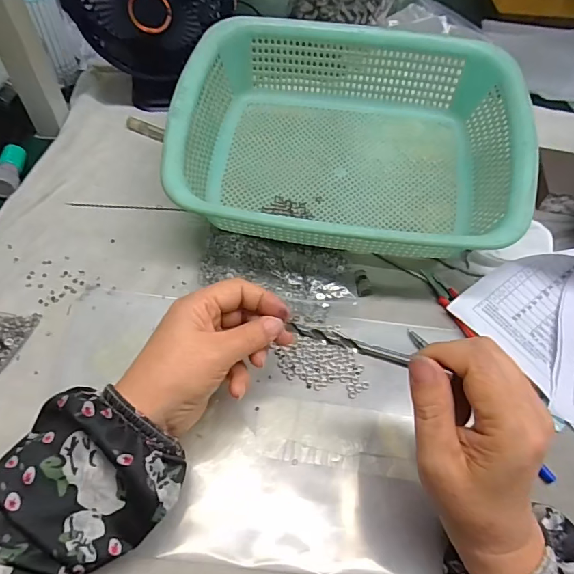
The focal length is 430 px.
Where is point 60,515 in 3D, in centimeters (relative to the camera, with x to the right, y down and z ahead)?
(-11.6, 11.7, 21.9)

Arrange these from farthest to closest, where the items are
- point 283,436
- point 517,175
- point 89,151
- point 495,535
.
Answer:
point 89,151 > point 517,175 > point 283,436 > point 495,535

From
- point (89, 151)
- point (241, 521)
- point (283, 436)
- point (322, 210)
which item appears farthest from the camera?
point (89, 151)

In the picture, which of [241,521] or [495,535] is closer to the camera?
[495,535]

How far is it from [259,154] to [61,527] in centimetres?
35.4

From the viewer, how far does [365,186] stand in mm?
429

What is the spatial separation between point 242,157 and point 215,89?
2.64 inches

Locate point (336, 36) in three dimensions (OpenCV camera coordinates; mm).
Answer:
(48, -243, 417)

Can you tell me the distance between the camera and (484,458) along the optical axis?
0.662 feet

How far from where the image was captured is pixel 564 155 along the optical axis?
19.91 inches

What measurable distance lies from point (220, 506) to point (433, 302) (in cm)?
24.1

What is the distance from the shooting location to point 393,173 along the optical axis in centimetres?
43.1

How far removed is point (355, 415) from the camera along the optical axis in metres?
0.32

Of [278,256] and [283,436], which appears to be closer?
[283,436]

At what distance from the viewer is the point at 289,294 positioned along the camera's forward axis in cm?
37.8

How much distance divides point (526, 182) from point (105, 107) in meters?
0.46

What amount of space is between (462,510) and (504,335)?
19.0 cm

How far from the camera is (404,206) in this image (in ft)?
1.38

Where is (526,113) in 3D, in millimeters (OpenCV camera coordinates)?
(200, -145, 359)

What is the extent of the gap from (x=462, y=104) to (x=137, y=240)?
1.137 feet

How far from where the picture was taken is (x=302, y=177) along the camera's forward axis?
1.425 ft

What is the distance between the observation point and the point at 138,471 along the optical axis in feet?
0.74
